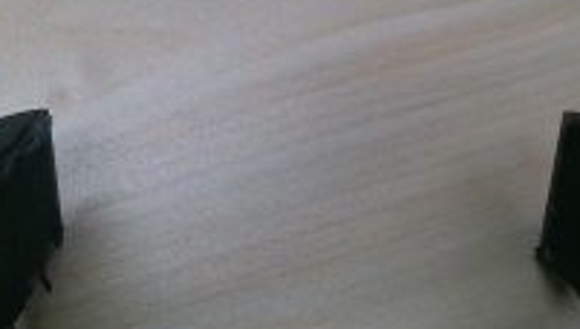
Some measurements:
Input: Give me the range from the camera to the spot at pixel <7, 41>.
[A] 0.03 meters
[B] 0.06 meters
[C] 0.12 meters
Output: C
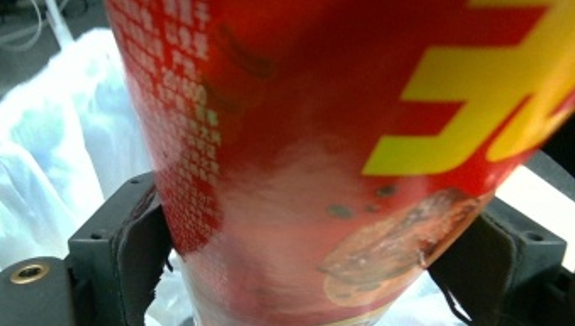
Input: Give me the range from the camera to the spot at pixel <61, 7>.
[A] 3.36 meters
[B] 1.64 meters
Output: B
